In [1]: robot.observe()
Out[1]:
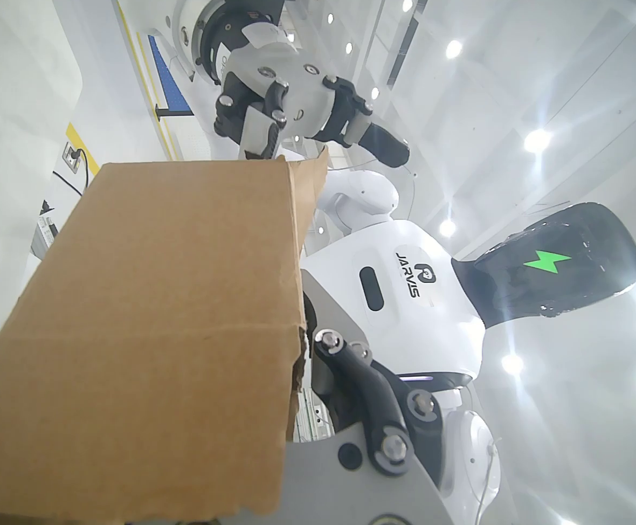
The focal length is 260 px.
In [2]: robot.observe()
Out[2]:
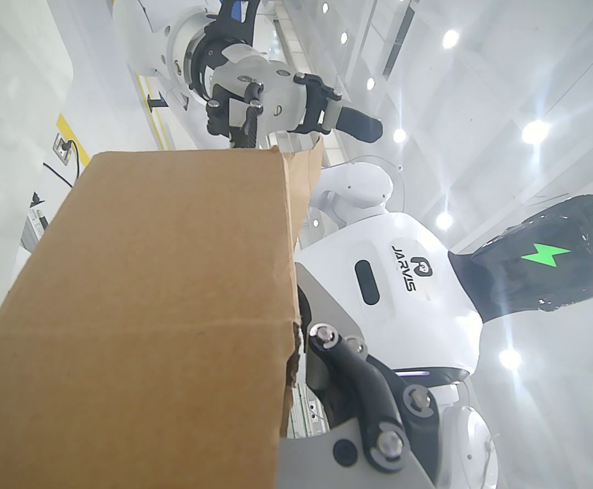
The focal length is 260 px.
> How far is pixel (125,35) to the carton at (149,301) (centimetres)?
31 cm.
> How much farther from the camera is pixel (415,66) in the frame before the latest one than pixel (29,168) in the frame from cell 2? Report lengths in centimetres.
437 cm.
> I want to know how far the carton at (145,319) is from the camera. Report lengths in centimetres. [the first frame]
6 cm.
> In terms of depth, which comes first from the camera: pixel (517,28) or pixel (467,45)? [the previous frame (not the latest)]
Pixel (517,28).
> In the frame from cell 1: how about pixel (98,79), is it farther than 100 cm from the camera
Yes.
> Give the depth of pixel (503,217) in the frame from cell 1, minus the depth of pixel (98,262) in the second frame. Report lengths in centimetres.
394 cm.
